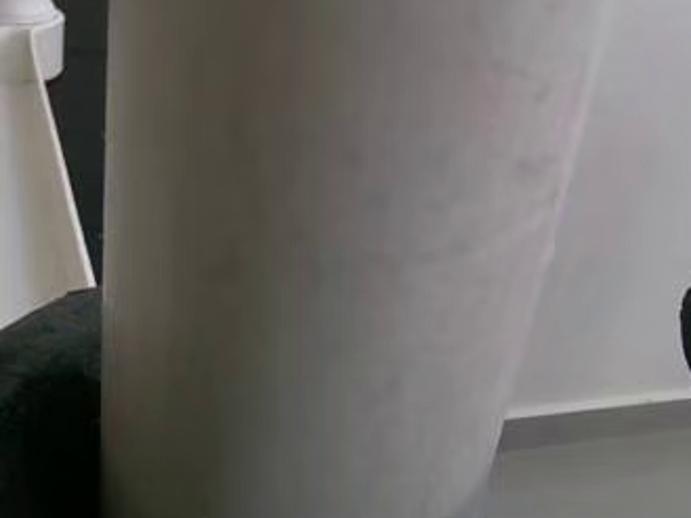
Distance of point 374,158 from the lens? About 5.4 cm from the camera.
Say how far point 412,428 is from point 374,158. The distance is about 2.2 cm.
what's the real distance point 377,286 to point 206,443 They're about 1.8 cm apart.
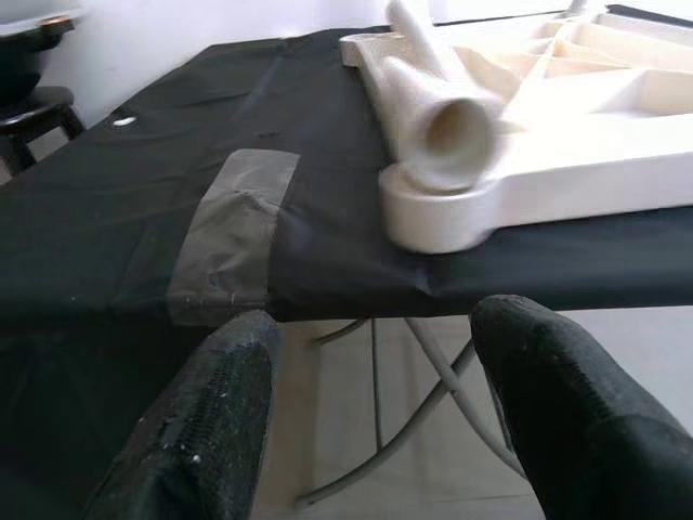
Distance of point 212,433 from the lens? About 6.3 cm from the camera.
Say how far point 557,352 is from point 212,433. The distance is about 5.4 cm.
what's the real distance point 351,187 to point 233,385 They're about 23.5 cm apart.
